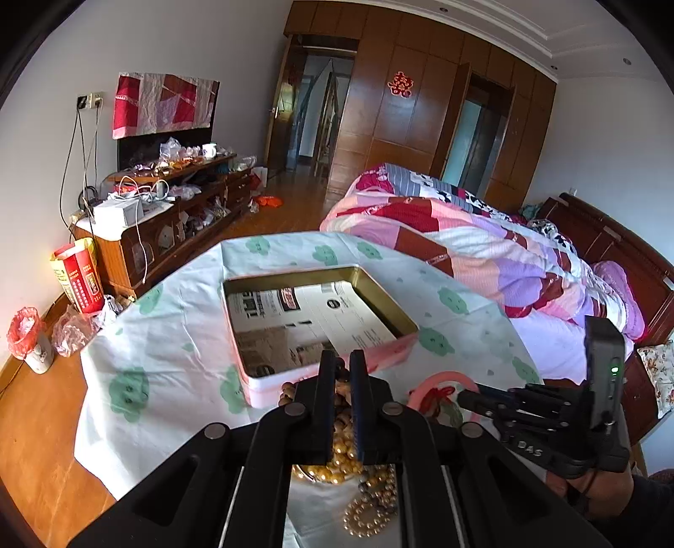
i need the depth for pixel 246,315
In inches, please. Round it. 12
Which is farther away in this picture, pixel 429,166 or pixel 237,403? pixel 429,166
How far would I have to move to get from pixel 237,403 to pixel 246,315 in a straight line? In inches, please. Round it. 5
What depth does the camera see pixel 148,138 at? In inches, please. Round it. 38
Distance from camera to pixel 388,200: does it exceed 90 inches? no
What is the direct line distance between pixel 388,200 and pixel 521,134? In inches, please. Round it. 112
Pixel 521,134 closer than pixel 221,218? no
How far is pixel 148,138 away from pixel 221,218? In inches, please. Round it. 32
